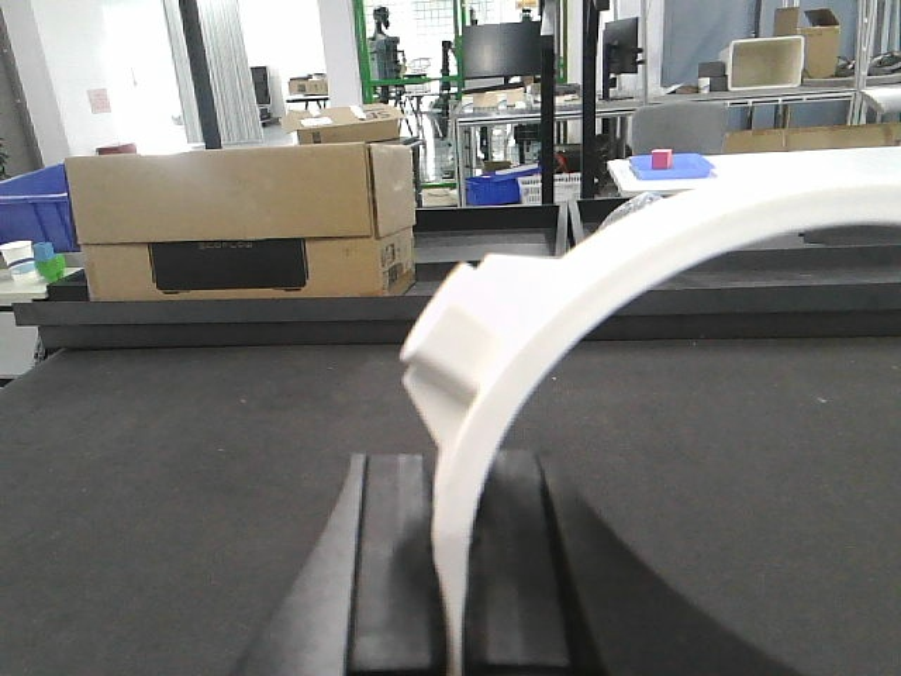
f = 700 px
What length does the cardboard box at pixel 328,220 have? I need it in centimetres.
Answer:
Somewhere around 49.8 cm.
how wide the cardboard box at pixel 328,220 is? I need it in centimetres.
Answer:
21.6 cm or so.
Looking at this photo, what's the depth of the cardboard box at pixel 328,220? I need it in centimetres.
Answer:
About 98.0 cm from the camera.
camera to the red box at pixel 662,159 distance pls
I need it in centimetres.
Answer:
Somewhere near 214.2 cm.
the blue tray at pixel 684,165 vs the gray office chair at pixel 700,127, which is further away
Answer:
It would be the gray office chair.
